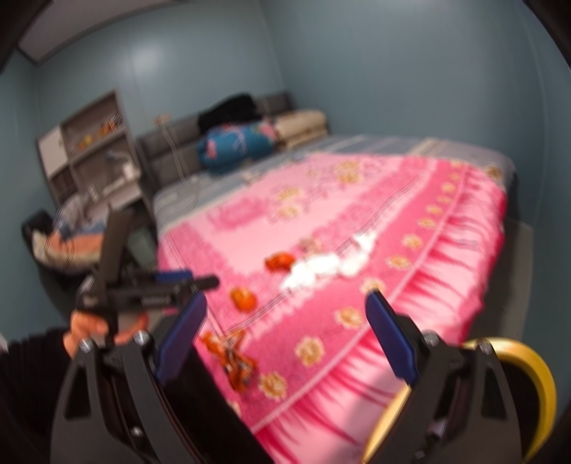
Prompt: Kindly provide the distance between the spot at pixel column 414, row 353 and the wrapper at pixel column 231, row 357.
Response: approximately 0.314 m

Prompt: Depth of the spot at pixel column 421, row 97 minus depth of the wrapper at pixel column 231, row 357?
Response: approximately 0.891 m

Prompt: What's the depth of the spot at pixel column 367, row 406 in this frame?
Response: approximately 0.215 m

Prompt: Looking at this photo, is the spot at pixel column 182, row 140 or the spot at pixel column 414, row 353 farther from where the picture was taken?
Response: the spot at pixel column 182, row 140

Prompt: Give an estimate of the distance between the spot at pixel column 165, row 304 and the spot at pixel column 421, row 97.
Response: approximately 1.861 m

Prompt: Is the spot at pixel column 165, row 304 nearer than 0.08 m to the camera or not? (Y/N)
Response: N

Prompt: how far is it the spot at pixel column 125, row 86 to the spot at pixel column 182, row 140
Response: approximately 0.943 m

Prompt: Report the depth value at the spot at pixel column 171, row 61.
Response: approximately 1.537 m

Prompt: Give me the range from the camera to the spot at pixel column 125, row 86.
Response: approximately 1.375 m

